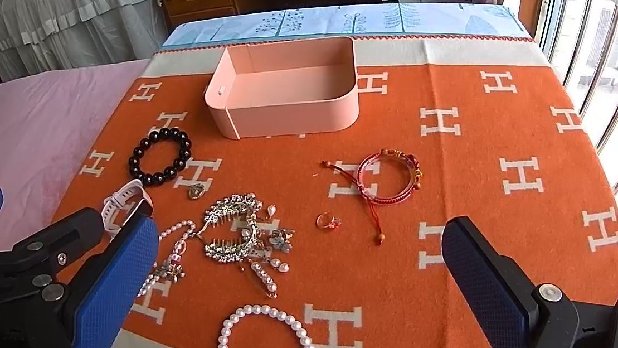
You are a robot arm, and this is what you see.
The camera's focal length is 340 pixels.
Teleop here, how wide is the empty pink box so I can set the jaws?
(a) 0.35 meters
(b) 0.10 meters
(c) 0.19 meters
(c) 0.19 meters
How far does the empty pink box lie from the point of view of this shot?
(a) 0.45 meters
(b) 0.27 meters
(a) 0.45 meters
